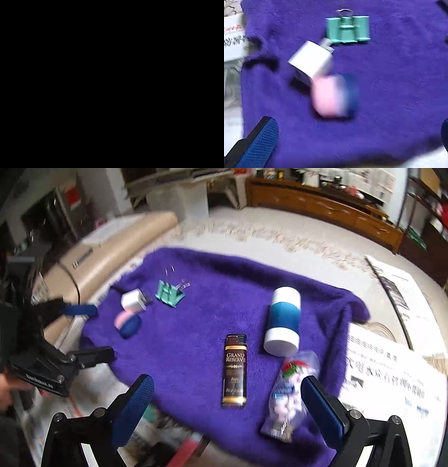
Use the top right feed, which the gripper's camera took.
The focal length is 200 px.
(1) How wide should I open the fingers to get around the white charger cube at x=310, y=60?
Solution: Around 3.2 cm, I'd say.
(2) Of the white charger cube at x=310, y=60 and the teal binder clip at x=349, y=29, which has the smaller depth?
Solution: Closer: the white charger cube
